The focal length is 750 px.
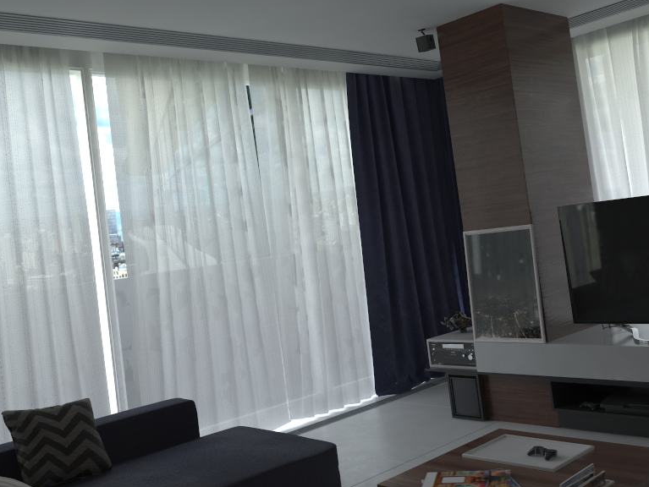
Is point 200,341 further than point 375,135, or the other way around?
point 375,135

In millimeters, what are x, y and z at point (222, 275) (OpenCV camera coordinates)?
(-668, 207, 4924)

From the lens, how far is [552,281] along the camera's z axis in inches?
180

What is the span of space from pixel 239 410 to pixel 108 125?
205 cm

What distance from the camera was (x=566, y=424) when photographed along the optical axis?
14.6 ft

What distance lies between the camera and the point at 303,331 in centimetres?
543

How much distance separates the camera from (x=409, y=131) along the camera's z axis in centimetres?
641

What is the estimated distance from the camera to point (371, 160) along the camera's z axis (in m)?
5.97

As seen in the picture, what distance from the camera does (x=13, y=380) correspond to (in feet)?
13.5

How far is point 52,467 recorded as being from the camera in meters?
3.32

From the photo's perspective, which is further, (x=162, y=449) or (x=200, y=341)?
(x=200, y=341)

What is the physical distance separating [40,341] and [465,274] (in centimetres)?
370

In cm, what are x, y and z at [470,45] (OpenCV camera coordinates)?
(91, -125, 465)

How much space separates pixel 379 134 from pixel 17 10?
3206 millimetres

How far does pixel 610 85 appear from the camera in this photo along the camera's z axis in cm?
556

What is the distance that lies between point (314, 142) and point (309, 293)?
116cm

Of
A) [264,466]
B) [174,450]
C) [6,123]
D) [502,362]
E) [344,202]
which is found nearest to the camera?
[264,466]

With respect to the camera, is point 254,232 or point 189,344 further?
point 254,232

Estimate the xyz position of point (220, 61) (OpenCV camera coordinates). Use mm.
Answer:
(-707, -1239, 5004)

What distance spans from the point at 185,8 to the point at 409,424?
2.95 meters

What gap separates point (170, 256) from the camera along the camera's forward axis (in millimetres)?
4766

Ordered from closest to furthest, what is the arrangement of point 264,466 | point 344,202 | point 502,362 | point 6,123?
1. point 264,466
2. point 6,123
3. point 502,362
4. point 344,202

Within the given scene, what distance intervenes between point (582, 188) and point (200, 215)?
99.3 inches
